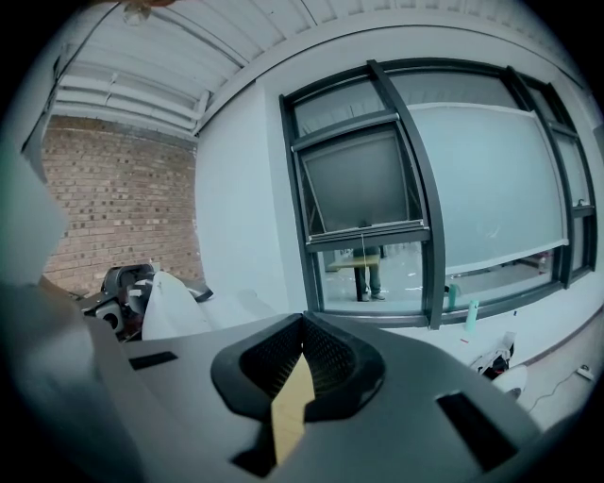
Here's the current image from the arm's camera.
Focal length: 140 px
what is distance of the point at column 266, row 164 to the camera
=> 86.5cm
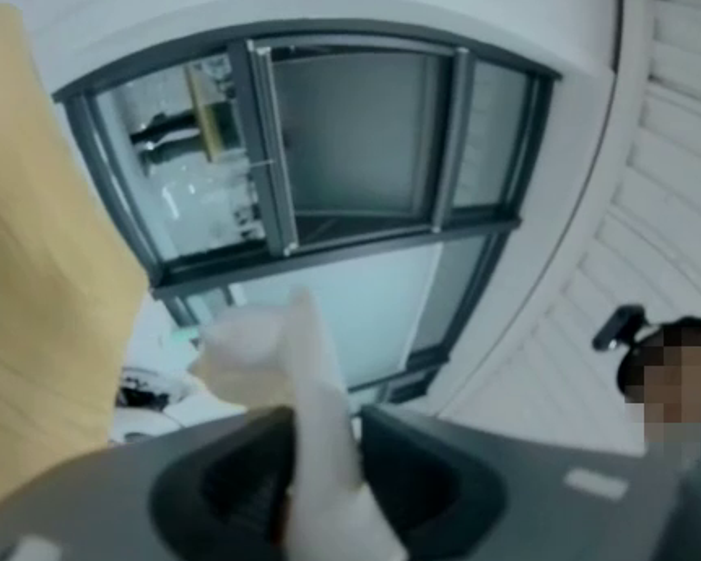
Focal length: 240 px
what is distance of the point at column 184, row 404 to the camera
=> 118.0cm
